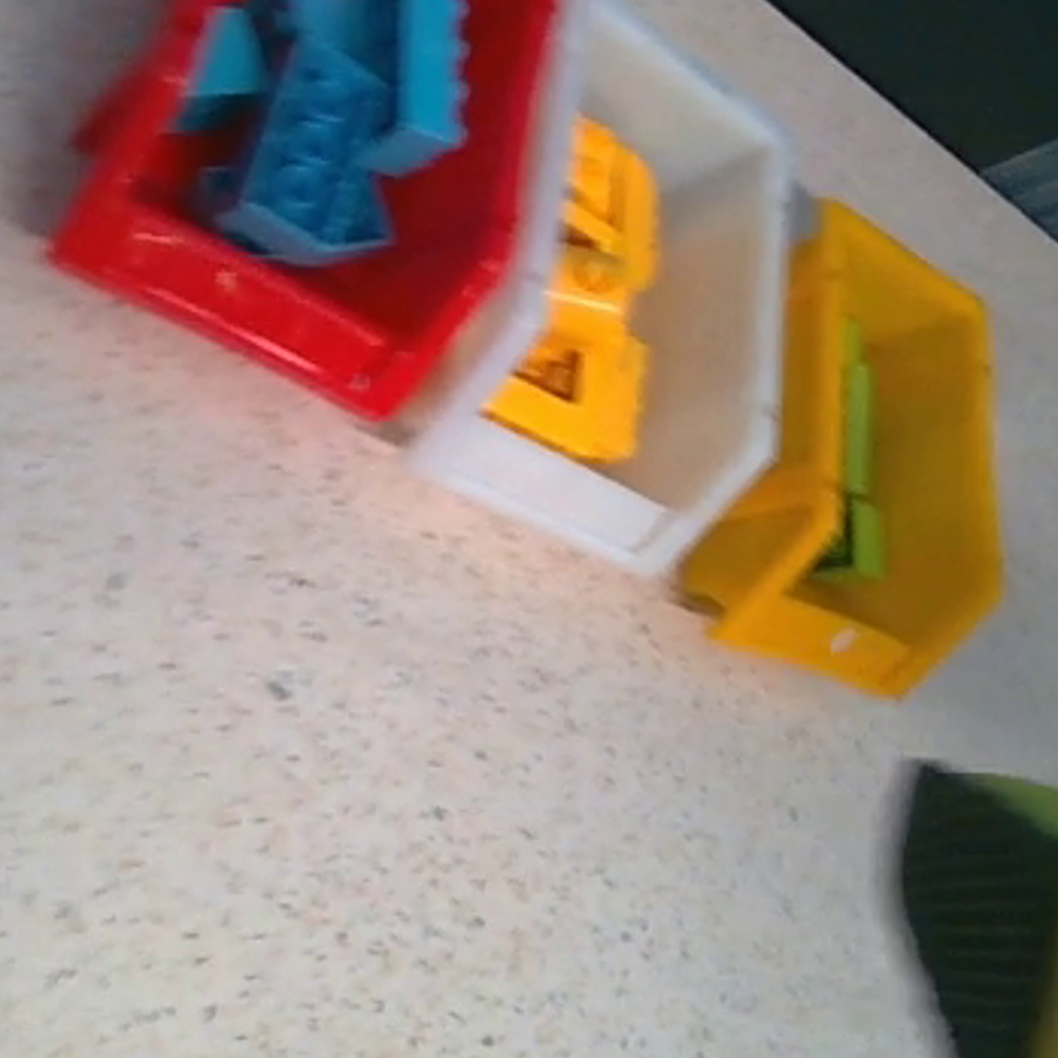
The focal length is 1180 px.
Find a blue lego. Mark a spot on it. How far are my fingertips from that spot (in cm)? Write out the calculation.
Where the fingertips would meet: at (410, 829), depth: about 9.3 cm
Blue lego: at (228, 77), depth: about 36.8 cm
Ahead = object depth - fingertip depth = 36.8 - 9.3 = 27.5 cm
Right of the fingertips: about -5.3 cm
Down from the fingertips: about -13.3 cm
Straight-line distance = sqrt(ahead^2 + right^2 + down^2) = sqrt(27.5^2 + (-5.3)^2 + (-13.3)^2) = 31.0 cm
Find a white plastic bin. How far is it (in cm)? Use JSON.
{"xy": [707, 319], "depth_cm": 45.4}
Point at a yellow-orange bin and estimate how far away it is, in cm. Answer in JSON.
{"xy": [883, 632], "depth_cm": 51.1}
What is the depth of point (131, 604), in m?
0.348
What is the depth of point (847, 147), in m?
0.650
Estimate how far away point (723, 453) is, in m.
0.421
